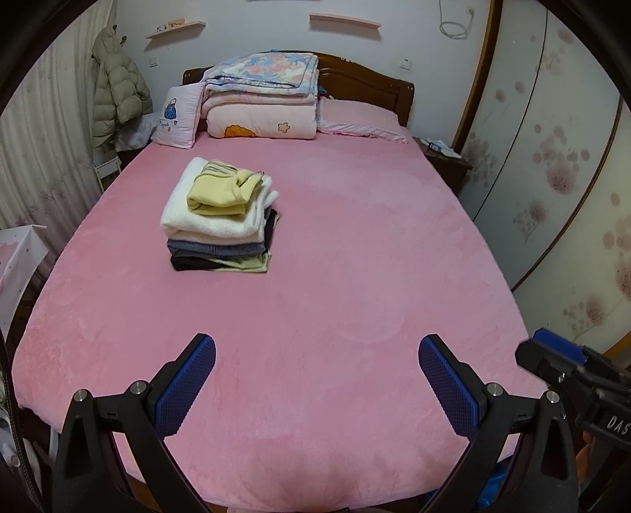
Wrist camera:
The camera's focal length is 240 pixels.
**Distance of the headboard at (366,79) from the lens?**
Somewhere near 1356 millimetres.

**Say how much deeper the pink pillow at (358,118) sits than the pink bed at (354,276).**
Approximately 712 millimetres.

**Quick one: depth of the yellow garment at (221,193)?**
I'd estimate 518 millimetres.

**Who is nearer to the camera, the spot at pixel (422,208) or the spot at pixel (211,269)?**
Closer: the spot at pixel (211,269)

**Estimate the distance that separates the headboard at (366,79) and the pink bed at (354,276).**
That's roughly 1580 millimetres.

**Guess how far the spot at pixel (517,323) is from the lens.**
Its depth is about 590 millimetres.

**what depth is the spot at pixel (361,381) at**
Somewhere near 461 millimetres.

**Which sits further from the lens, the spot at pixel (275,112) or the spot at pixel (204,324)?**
The spot at pixel (275,112) is more distant.

